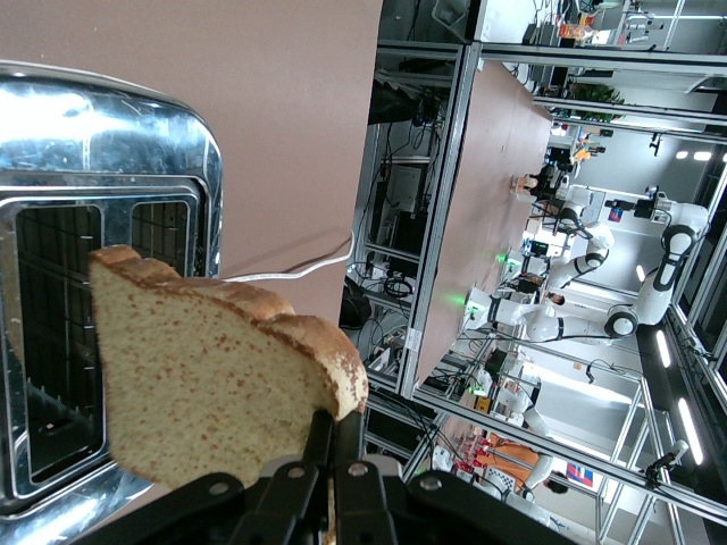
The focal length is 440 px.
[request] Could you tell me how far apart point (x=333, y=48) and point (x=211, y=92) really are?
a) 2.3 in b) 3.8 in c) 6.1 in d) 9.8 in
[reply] d)
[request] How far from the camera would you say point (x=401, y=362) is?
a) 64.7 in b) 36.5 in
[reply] a)
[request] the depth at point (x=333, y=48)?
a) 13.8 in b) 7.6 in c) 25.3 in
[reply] c)
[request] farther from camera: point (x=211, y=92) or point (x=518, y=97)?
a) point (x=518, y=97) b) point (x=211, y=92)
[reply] a)
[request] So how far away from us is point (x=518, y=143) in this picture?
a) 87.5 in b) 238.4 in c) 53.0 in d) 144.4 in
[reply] a)
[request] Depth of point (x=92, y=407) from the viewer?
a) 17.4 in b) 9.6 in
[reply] b)
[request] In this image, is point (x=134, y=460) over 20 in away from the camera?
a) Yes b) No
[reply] b)
